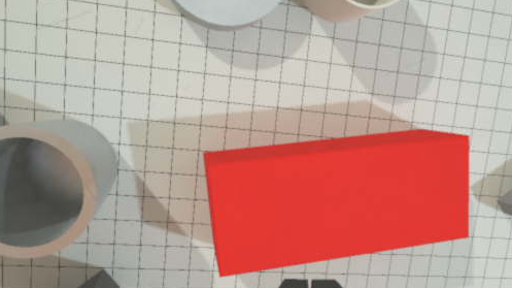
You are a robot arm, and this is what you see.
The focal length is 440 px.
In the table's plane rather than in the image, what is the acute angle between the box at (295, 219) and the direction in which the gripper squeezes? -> 6 degrees
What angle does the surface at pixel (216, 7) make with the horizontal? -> 0 degrees
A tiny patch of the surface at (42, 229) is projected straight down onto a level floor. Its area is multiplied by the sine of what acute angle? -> 1 degree
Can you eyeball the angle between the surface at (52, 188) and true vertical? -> 90 degrees
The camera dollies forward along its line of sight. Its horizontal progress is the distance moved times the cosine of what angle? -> 79 degrees
